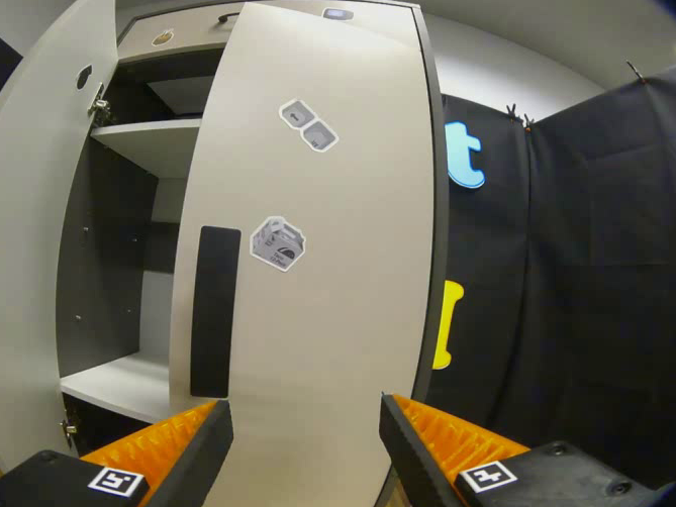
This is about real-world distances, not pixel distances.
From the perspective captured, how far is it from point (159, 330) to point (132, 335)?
0.194 feet

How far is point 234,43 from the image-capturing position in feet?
1.013

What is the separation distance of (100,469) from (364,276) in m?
0.276

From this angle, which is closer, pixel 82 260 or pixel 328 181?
pixel 328 181

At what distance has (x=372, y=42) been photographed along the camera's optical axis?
352 mm

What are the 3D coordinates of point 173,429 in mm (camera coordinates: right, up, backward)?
(-63, -81, -98)

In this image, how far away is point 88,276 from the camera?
1.315ft

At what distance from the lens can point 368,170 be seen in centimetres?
32.0

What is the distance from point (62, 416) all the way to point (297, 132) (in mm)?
556

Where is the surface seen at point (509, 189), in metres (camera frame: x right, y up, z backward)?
(0.609, 0.253, -0.999)

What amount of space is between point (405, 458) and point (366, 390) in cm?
21.6

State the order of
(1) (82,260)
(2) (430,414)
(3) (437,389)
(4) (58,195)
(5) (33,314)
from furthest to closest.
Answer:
(3) (437,389), (1) (82,260), (4) (58,195), (5) (33,314), (2) (430,414)

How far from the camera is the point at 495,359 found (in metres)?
0.948

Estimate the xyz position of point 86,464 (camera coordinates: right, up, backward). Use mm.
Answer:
(-73, -73, -53)

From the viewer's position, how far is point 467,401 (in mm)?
926

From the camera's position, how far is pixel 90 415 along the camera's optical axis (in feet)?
1.181

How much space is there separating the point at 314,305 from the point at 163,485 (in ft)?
0.780

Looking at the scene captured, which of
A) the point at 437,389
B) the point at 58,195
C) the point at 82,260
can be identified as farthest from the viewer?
the point at 437,389

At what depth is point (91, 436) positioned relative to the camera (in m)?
0.346

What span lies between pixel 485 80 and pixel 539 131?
457 mm

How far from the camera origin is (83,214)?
37.8 cm

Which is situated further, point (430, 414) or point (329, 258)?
point (329, 258)

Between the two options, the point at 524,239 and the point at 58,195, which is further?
the point at 524,239
